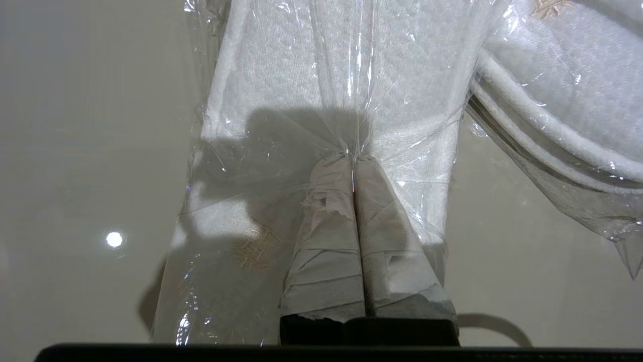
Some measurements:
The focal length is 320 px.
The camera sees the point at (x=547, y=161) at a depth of two hundred ninety-nine millimetres.
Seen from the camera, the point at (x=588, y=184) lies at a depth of three hundred one millimetres.
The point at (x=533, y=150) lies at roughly two hundred ninety-eight millimetres from the camera.
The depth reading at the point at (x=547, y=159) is two hundred ninety-seven millimetres.
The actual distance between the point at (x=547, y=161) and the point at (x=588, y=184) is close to forty-six millimetres.
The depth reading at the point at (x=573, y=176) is two hundred ninety-eight millimetres.
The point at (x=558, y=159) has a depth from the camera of two hundred ninety-three millimetres.
